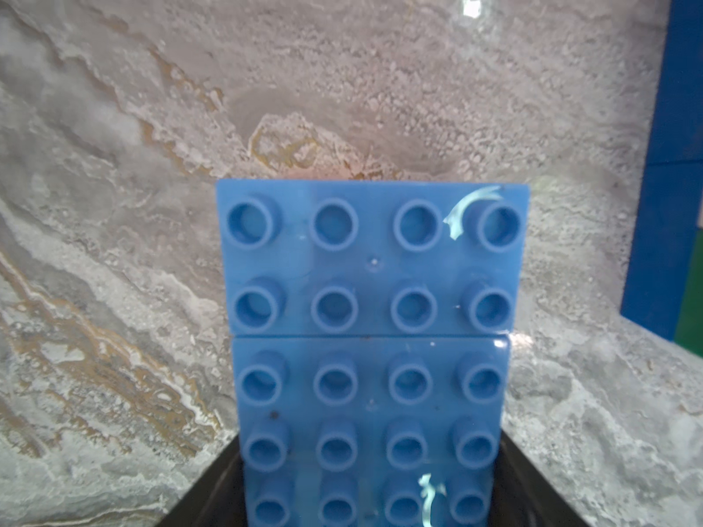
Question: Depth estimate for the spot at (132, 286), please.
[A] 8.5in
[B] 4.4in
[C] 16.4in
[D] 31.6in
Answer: B

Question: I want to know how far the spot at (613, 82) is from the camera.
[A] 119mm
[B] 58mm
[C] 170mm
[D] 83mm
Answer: D

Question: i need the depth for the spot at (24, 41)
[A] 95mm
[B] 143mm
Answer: A

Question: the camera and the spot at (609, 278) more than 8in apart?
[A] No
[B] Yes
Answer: A

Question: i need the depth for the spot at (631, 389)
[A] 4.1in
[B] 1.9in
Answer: A

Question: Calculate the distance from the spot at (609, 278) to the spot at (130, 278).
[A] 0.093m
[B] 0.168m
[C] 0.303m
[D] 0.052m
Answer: B

